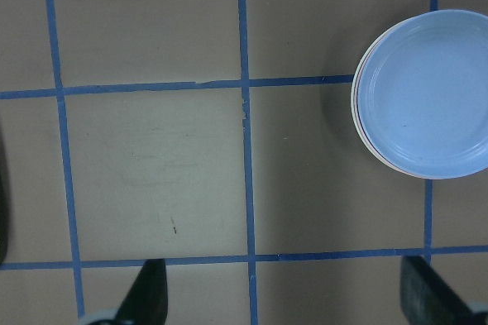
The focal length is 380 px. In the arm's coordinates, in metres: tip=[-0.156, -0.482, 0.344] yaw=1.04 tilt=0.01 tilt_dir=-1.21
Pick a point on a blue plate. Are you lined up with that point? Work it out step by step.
Blue plate: pixel (435, 87)
Going straight down, the gripper lands at: (263, 140)
Error right in the image ≈ 0.221 m
Error up in the image ≈ 0.070 m
Image right, in the arm's axes = (cos(yaw), sin(yaw)) = (cos(1.04), sin(1.04)) = (0.506, 0.862)
Image up, in the arm's axes = (-sin(yaw), cos(yaw)) = (-0.862, 0.506)
Move = error right * image right + error up * image up = 0.221 * (0.506, 0.862) + 0.070 * (-0.862, 0.506) = (0.051, 0.226) m
New position = tip + move = (-0.156, -0.482) + (0.051, 0.226) = (-0.105, -0.256) m
Length of the move = sqrt(0.051^2 + 0.226^2) = 0.232 m
Lined up (within 0.02 m)? 0.232 >= 0.02, so no
